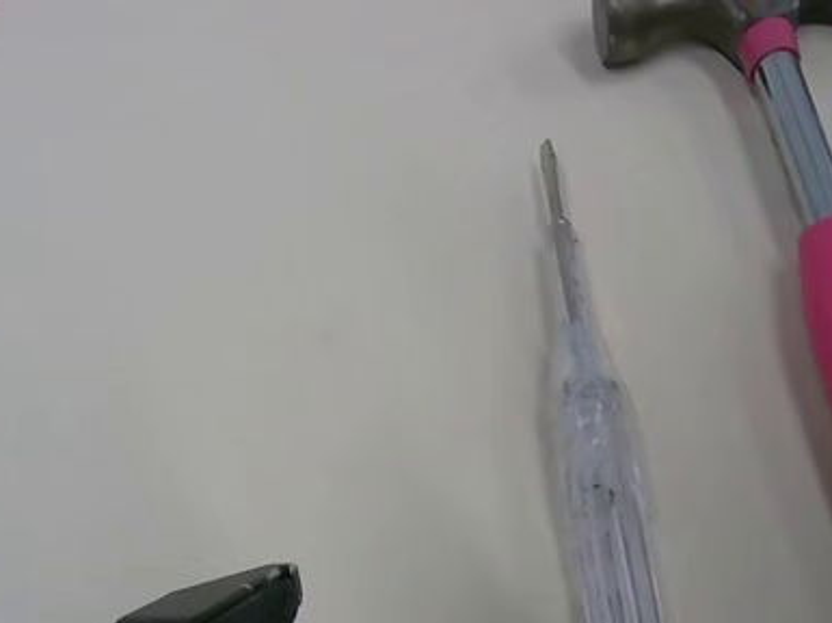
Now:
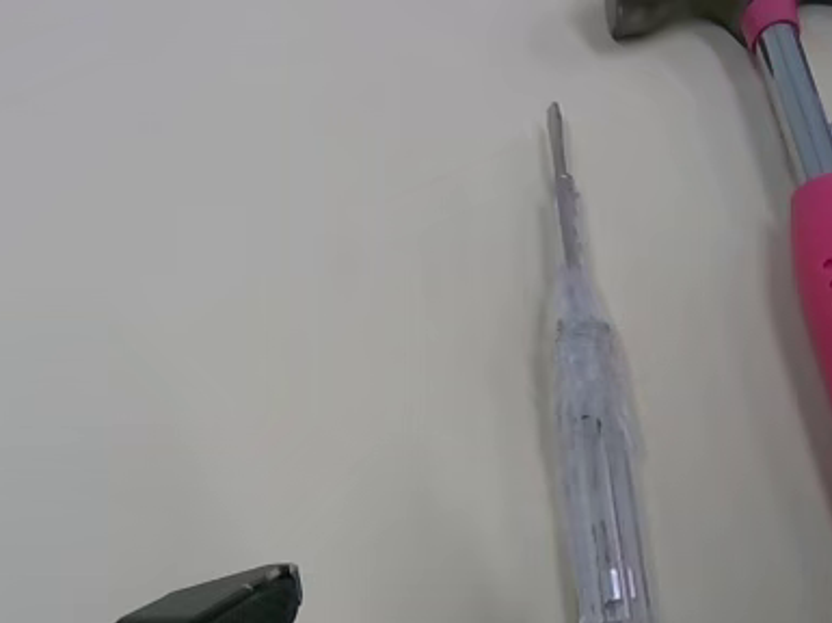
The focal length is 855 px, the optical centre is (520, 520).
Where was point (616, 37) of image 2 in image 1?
[608, 65]
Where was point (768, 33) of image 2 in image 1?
[767, 61]
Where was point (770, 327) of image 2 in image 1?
[781, 374]
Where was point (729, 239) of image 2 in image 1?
[734, 280]
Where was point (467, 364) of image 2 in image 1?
[469, 424]
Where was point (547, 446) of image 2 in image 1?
[556, 510]
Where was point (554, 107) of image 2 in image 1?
[547, 144]
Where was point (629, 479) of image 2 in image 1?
[645, 547]
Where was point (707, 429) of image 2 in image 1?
[721, 486]
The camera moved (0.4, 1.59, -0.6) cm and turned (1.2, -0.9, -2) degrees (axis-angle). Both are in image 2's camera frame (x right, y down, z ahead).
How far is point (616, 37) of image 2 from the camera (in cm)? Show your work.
Same point in image 1: (608, 65)
Lens distortion: small
Without the rotation = (608, 65) rotated by (-1.2, 0.9, 2) degrees = (636, 90)
Parallax in y = 90 - 37 = 53 px
Pixels from centre = 90 - 520 = -430 px
Depth = (focal length · move down - pixels from centre · move ahead) / parallax = (855 · 1.59 - (-430) · (-0.6)) / 53 = (1359.45 - 258) / 53 = 1101.45 / 53 = 20.8 cm
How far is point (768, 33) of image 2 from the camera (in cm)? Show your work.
Same point in image 1: (767, 61)
Lens distortion: small
Without the rotation = (767, 61) rotated by (-1.2, 0.9, 2) degrees = (794, 91)
Parallax in y = 91 - 33 = 58 px
Pixels from centre = 91 - 520 = -429 px
Depth = (focal length · move down - pixels from centre · move ahead) / parallax = (855 · 1.59 - (-429) · (-0.6)) / 58 = (1359.45 - 257.4) / 58 = 1102.05 / 58 = 19.0 cm
